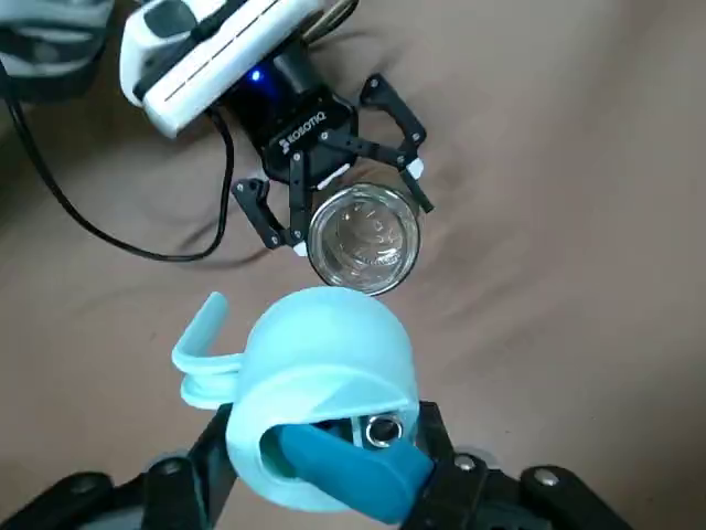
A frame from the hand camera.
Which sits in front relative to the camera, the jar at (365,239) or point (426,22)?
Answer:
the jar at (365,239)
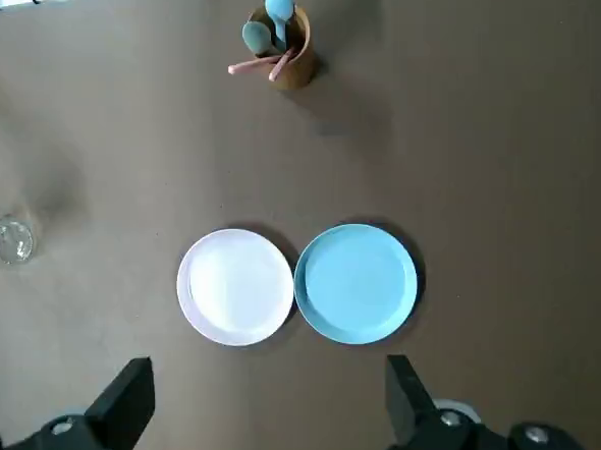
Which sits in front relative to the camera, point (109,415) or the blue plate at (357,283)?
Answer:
point (109,415)
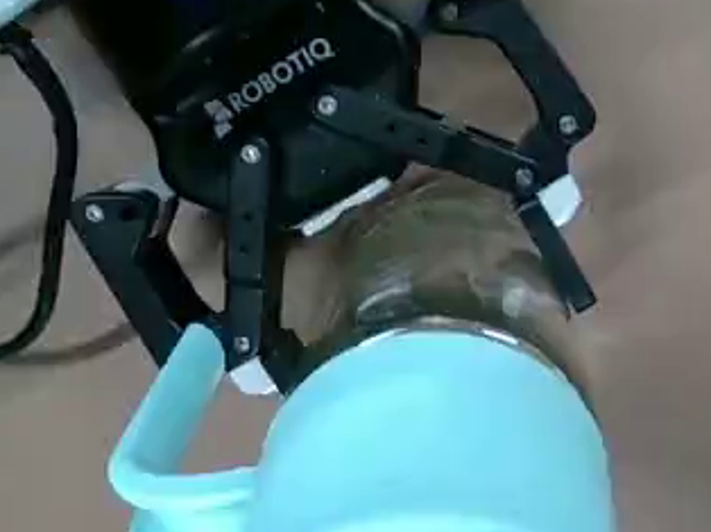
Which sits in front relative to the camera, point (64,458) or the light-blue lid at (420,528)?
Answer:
the light-blue lid at (420,528)
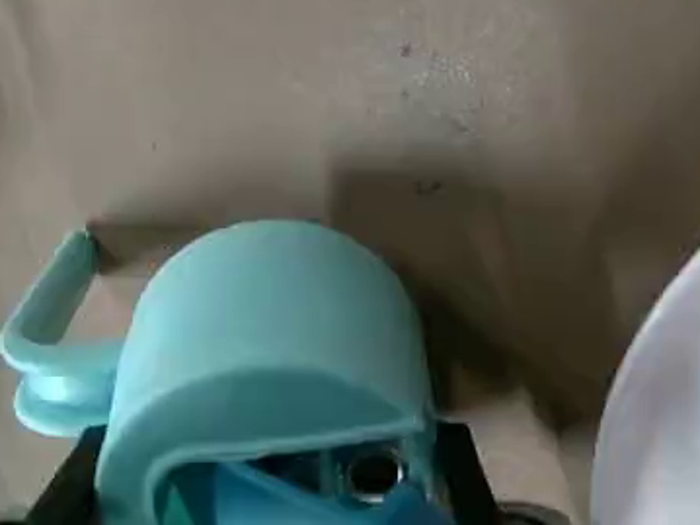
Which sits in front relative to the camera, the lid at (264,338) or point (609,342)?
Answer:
the lid at (264,338)
